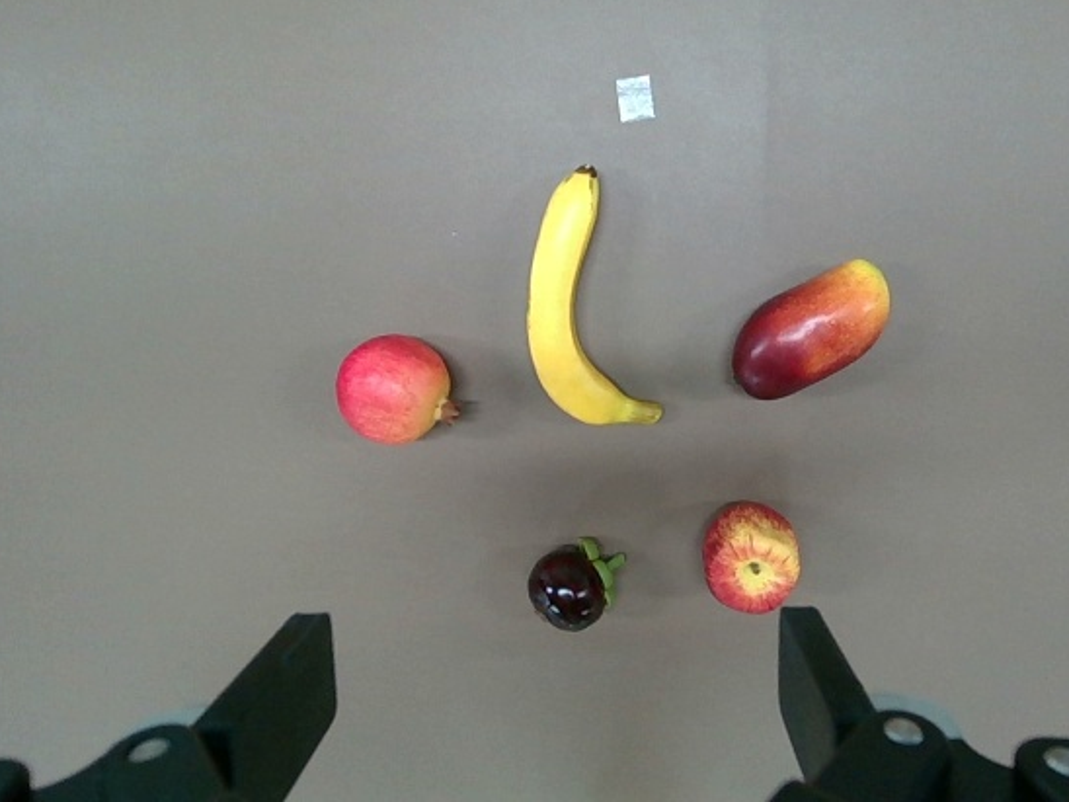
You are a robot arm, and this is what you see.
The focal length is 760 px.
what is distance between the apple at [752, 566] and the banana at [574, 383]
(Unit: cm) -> 17.7
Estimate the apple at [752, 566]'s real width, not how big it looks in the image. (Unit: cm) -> 6.6
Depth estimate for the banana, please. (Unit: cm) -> 54.0
